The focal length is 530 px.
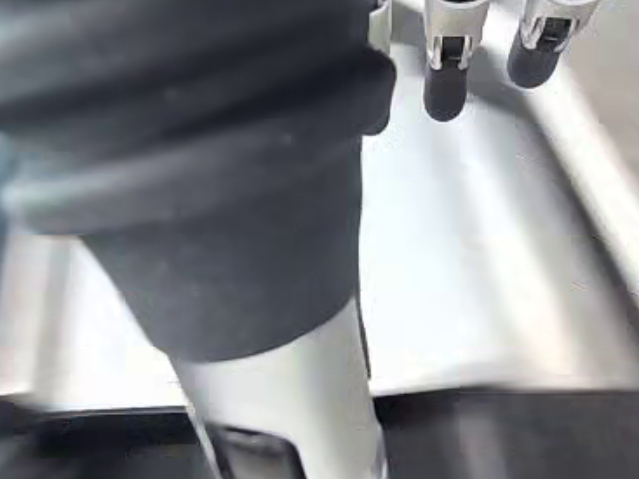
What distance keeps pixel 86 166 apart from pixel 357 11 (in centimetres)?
3.4

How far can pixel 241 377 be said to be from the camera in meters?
0.076

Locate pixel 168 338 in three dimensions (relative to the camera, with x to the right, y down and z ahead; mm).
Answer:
(-21, 14, 73)

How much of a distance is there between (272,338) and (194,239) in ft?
0.062

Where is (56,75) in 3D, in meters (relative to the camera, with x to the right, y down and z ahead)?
(-0.025, -0.016, 0.051)

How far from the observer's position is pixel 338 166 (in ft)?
0.216

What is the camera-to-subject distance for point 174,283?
6.8 cm

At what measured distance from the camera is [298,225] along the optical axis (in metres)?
0.068

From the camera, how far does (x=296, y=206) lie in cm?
6.6

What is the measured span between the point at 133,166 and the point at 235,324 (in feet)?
0.085

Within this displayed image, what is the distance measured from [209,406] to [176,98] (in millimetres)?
48

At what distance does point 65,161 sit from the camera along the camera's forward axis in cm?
5.7

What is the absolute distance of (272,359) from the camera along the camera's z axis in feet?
0.246

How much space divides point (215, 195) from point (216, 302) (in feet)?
0.057

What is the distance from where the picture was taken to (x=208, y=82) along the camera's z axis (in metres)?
0.053

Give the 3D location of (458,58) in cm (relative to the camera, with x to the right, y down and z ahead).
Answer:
(4.4, -5.6, 16.2)

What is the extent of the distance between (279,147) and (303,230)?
0.047ft

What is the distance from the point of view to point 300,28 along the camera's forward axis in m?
0.054
